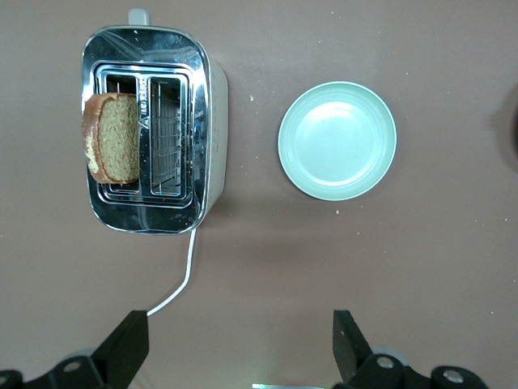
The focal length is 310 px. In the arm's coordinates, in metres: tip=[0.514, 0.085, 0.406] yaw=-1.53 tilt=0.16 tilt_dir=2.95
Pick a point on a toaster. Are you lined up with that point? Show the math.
Toaster: pixel (212, 121)
Going straight down, the gripper lands at: (264, 176)
Error right in the picture ≈ -0.057 m
Error up in the picture ≈ 0.098 m
Picture right, in the arm's axes = (cos(yaw), sin(yaw)) = (cos(-1.53), sin(-1.53)) = (0.041, -0.999)
Picture up, in the arm's axes = (-sin(yaw), cos(yaw)) = (0.999, 0.041)
Move = error right * picture right + error up * picture up = -0.057 * (0.041, -0.999) + 0.098 * (0.999, 0.041) = (0.096, 0.061) m
Goal = tip + move = (0.514, 0.085) + (0.096, 0.061) = (0.610, 0.146) m
Distance to move = sqrt(0.096^2 + 0.061^2) = 0.114 m
Lined up (within 0.02 m)? 0.114 >= 0.02, so no
